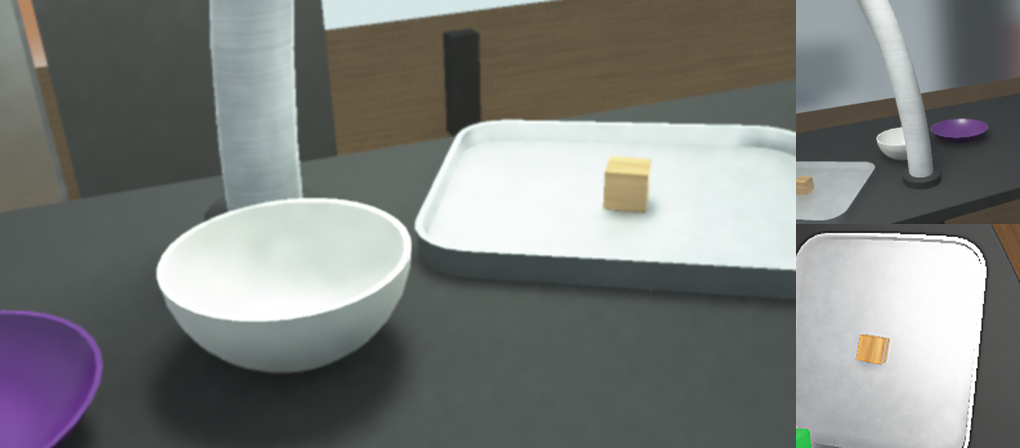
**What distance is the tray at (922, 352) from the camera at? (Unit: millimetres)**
It's about 431 mm away.

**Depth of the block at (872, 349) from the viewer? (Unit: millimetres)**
410 mm, roughly.

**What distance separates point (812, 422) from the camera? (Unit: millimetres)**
Point (812, 422) sits about 460 mm away.

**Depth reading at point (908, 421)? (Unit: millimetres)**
About 435 mm from the camera.

